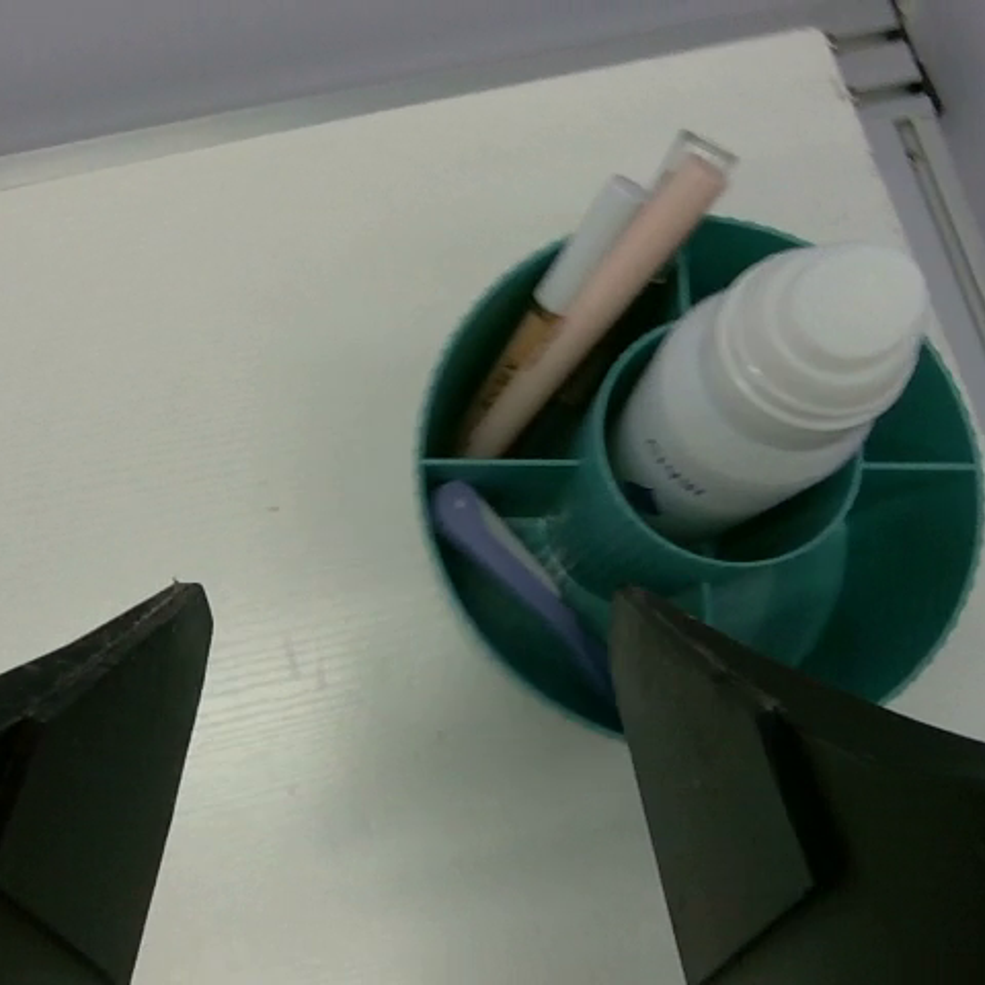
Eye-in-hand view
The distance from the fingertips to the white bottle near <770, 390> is 73 mm.
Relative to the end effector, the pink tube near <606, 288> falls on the right.
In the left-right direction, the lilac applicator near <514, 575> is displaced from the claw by 31 mm to the right.
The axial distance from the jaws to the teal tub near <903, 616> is 36 mm.
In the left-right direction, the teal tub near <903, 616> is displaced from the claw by 137 mm to the right.
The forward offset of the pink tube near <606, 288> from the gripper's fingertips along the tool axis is 99 mm.
